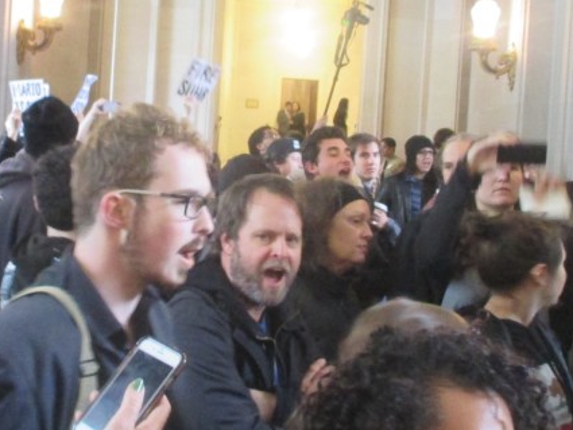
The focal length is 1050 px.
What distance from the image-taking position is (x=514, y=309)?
11.0 feet

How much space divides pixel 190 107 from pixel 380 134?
471 inches

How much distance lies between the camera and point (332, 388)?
1930mm

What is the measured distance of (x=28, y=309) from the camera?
6.96 ft

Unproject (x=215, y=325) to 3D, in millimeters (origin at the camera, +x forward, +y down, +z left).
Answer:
(3010, 315, 206)

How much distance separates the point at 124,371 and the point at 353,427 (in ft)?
1.40

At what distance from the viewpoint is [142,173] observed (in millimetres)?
2430

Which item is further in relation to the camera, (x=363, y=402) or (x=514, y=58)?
(x=514, y=58)

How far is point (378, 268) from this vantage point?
4.64 metres

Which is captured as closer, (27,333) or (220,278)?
(27,333)

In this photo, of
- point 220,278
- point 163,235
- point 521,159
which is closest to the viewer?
point 163,235

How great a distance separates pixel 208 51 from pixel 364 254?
1619cm

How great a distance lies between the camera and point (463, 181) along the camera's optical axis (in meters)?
4.20

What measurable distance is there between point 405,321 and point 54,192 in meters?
1.78

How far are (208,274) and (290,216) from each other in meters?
0.31

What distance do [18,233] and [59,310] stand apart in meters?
2.54

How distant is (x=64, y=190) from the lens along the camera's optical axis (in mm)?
3821

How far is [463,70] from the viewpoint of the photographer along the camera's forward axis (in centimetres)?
1409

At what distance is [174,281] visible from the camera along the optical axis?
2.44 meters

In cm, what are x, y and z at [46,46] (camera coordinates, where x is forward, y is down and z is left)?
(1154, -189, 269)

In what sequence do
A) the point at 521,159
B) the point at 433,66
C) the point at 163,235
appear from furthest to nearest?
the point at 433,66
the point at 521,159
the point at 163,235

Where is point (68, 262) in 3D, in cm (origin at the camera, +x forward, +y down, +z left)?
(235, 11, 49)

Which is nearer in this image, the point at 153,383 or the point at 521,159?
the point at 153,383
